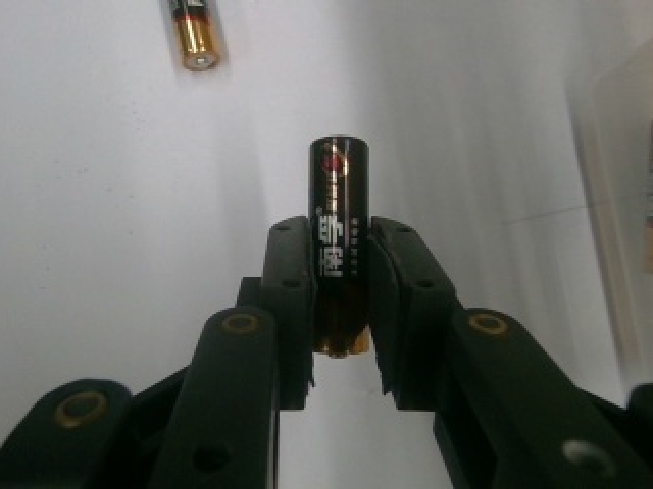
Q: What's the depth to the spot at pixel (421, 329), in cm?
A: 7.7
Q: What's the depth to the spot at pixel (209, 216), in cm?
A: 16.1
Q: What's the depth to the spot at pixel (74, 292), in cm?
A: 15.5
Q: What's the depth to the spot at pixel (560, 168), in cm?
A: 17.1
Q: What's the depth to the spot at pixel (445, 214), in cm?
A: 16.7
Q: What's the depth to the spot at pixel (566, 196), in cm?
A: 17.1
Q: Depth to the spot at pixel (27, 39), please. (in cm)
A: 15.8
